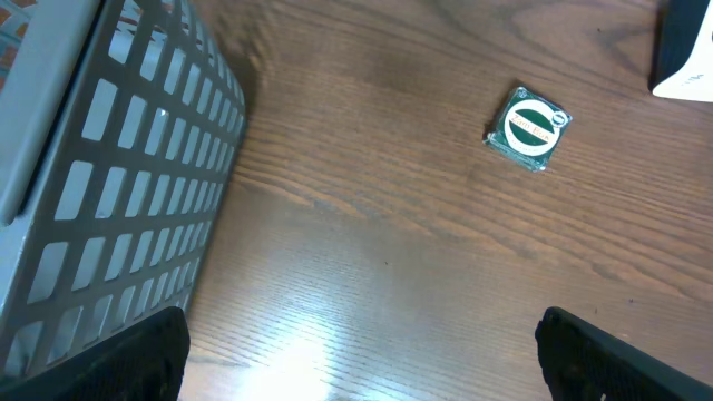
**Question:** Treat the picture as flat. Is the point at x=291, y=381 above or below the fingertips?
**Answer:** below

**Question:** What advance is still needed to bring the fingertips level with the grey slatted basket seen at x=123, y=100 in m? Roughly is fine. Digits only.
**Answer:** 0.10

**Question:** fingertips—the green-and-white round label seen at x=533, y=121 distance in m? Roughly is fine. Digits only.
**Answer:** 0.33

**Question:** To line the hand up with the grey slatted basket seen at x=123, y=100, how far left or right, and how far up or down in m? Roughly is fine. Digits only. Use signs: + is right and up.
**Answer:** -0.11, 0.04

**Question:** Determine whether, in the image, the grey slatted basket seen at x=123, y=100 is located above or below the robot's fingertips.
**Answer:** above

